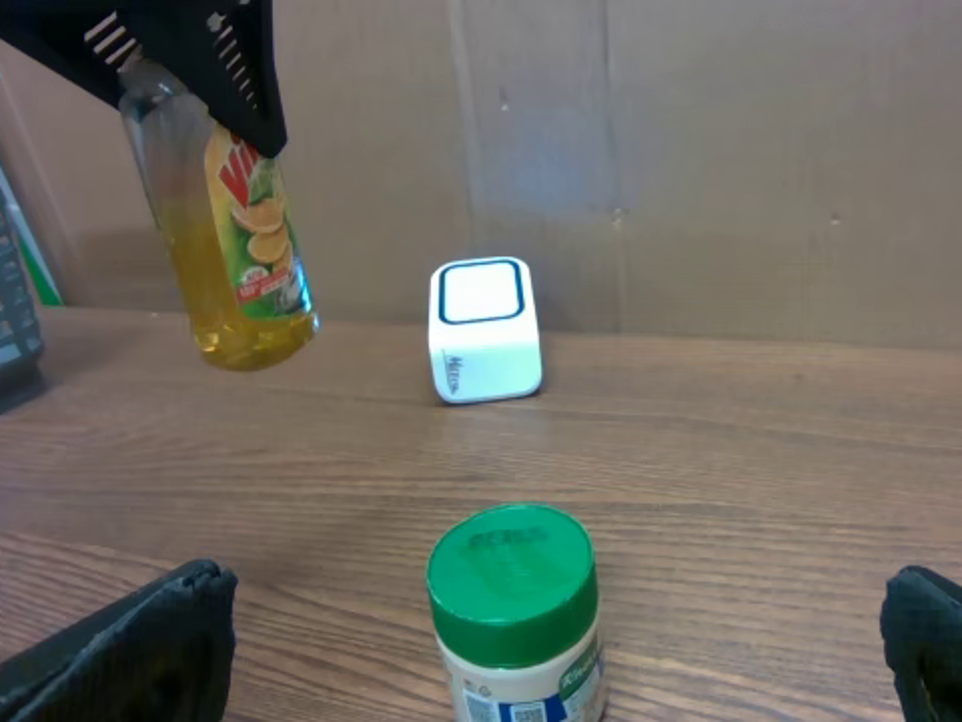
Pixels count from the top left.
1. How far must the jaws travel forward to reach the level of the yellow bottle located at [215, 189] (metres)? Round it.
0.19 metres
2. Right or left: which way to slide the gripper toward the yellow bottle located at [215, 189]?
left
